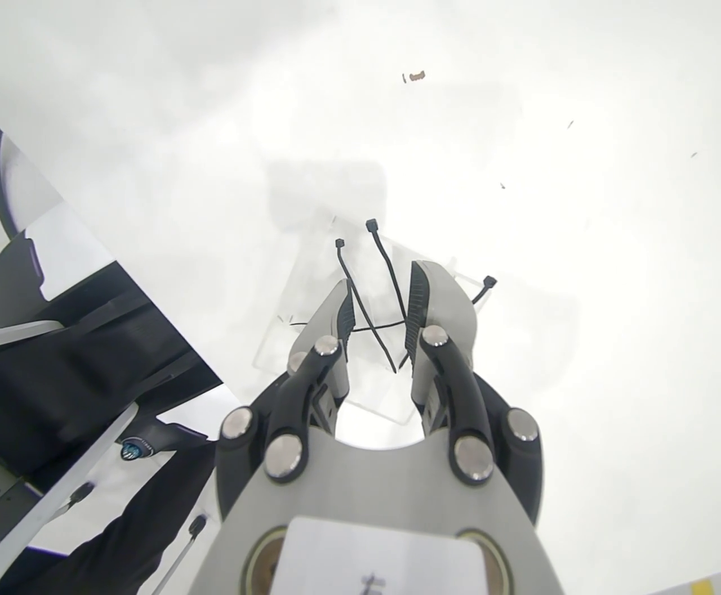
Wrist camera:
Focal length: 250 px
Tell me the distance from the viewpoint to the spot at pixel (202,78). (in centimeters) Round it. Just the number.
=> 13
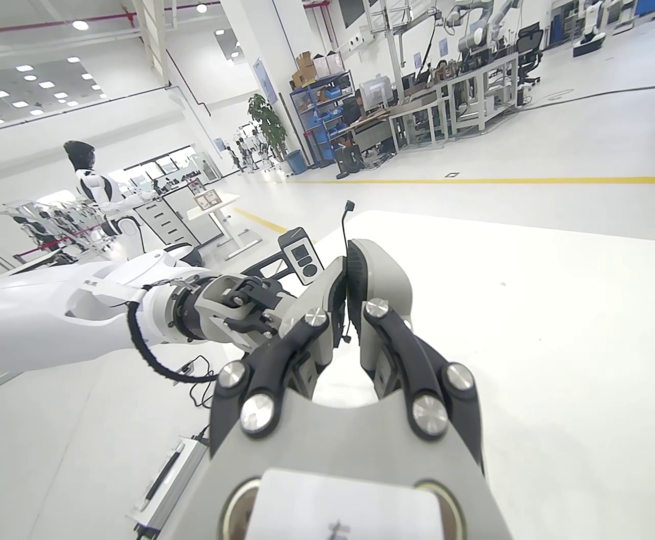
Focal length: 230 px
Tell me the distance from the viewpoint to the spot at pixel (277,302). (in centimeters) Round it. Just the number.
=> 18
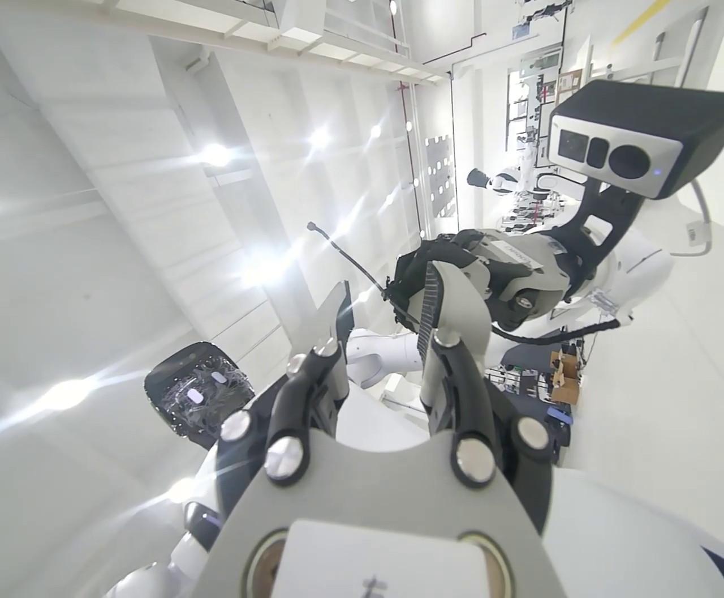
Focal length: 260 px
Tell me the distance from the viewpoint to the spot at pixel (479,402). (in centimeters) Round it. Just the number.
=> 7
